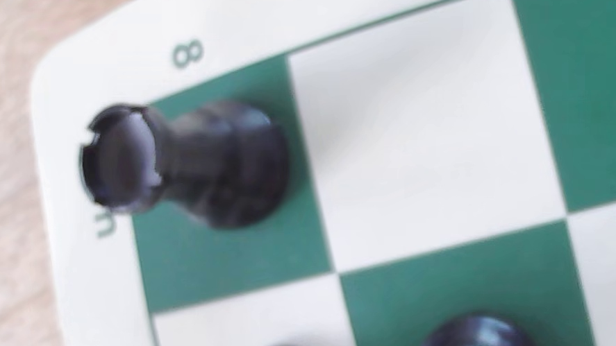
The depth of point x=427, y=217 is 13.2 cm.
Point x=530, y=16 appears at a camera distance of 12.6 cm.
In the real scene, point x=222, y=66 and point x=530, y=16 are separated by 5.3 cm, point to point.
